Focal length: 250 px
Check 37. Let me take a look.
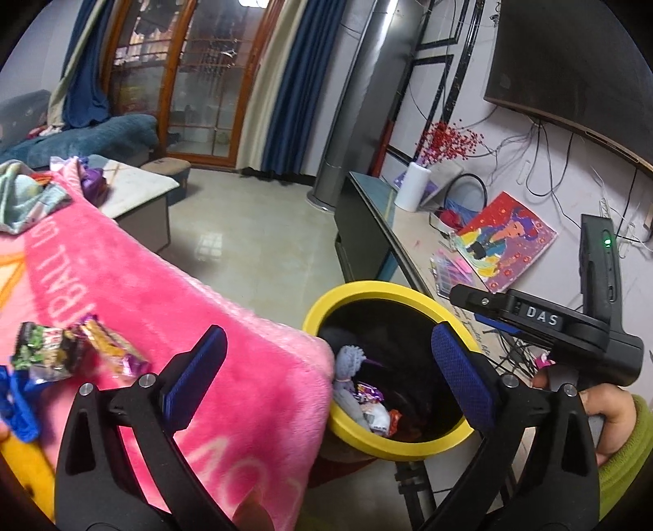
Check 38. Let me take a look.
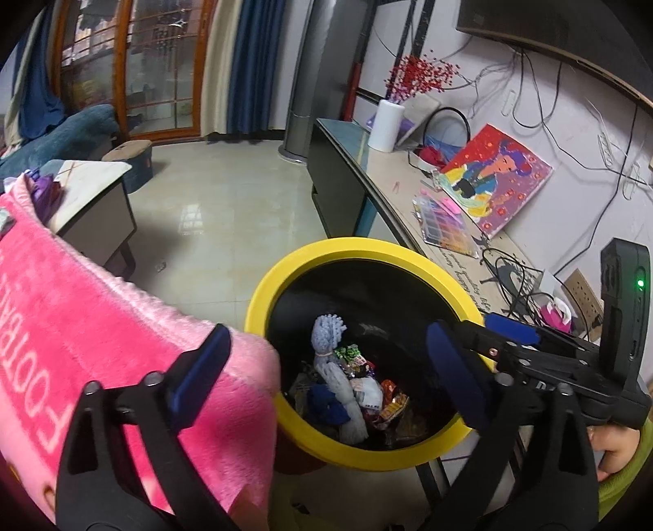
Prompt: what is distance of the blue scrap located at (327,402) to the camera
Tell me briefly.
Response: It's roughly 32.7 cm from the lens.

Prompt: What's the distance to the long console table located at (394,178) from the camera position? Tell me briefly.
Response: It's 70.2 cm away.

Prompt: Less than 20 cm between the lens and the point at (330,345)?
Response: no

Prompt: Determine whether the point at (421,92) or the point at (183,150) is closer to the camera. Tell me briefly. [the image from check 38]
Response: The point at (421,92) is in front.

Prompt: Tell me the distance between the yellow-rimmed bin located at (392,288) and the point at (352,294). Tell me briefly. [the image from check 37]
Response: ~7.4 cm

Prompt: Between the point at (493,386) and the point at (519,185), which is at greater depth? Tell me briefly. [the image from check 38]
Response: The point at (519,185) lies farther out.

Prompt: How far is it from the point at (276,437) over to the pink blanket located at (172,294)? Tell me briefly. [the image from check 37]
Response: That's roughly 15.8 cm.

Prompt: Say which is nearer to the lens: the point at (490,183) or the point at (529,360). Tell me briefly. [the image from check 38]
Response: The closer one is the point at (529,360).

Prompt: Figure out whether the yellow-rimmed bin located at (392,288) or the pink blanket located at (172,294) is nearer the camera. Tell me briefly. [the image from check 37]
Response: That would be the pink blanket.

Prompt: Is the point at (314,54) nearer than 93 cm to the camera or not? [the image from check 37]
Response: no

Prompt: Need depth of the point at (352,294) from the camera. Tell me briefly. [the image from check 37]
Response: About 36.1 cm.

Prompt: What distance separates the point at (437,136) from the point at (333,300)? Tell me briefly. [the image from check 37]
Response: About 88.8 cm.

